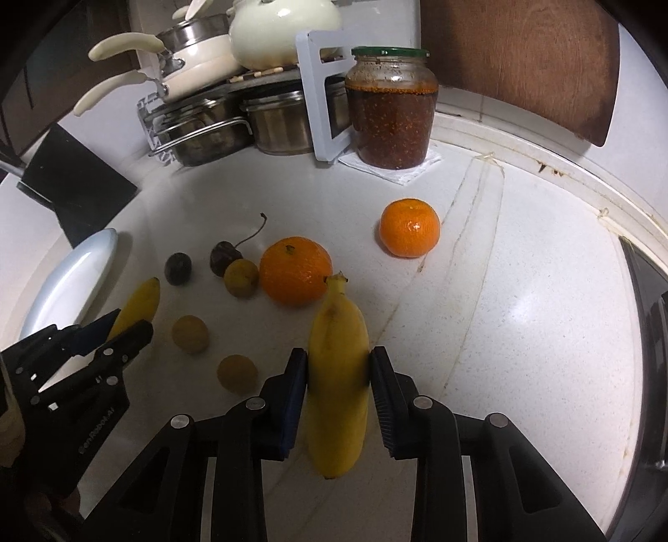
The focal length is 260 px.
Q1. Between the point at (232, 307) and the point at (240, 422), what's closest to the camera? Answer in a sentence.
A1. The point at (232, 307) and the point at (240, 422) differ in depth, and the closer of them is the point at (240, 422).

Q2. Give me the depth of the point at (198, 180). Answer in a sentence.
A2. In this image, the depth of the point at (198, 180) is roughly 32.9 centimeters.

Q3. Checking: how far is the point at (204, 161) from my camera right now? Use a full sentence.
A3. The distance from the camera to the point at (204, 161) comes out to 36.5 centimeters.

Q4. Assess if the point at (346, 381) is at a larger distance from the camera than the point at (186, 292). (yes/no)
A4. No

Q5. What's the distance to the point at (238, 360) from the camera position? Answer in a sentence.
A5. From the viewpoint of this photo, the point at (238, 360) is 13.8 centimeters away.

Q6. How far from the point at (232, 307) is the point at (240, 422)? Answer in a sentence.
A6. Measured in 3D, the distance from the point at (240, 422) to the point at (232, 307) is 12.8 centimeters.

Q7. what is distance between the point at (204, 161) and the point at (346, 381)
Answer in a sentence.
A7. The distance from the point at (204, 161) to the point at (346, 381) is 43.2 centimeters.

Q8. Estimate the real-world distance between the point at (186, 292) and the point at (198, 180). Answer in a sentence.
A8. The distance separating the point at (186, 292) and the point at (198, 180) is roughly 22.9 centimeters.

